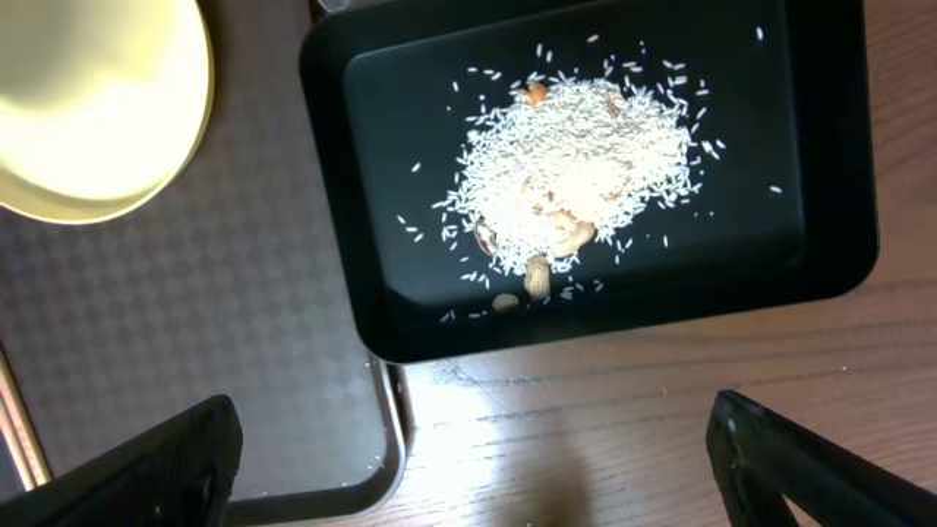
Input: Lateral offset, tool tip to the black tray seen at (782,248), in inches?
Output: right by 7.3
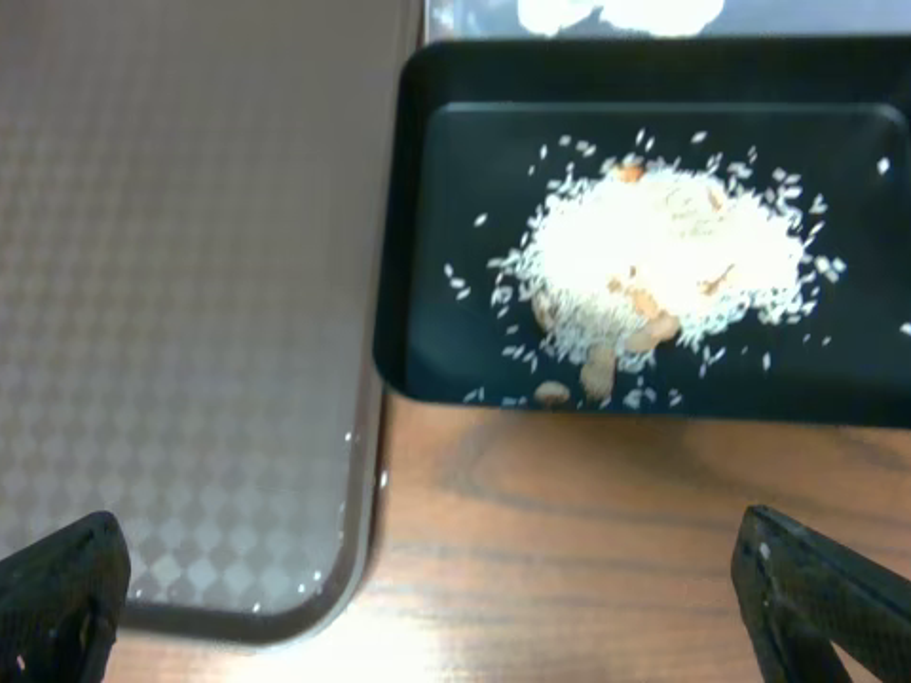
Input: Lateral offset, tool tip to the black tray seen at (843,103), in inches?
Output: right by 8.6
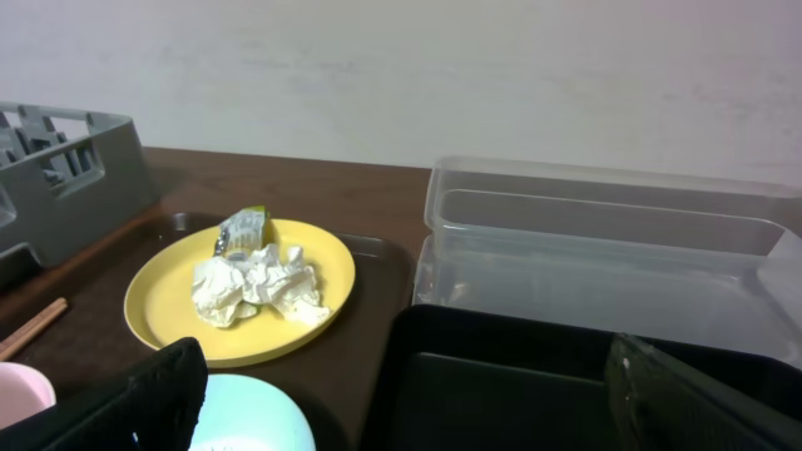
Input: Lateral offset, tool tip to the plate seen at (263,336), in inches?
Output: left by 4.1
